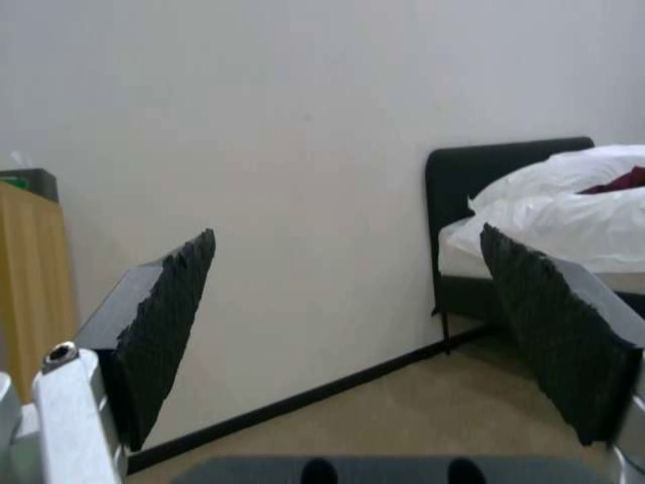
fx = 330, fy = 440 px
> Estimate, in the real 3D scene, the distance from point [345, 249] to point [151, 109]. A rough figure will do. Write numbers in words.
eighty-seven centimetres
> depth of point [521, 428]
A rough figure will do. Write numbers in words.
one hundred three centimetres
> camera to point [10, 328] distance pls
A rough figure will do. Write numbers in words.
sixty-eight centimetres
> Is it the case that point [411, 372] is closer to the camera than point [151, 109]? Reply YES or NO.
NO
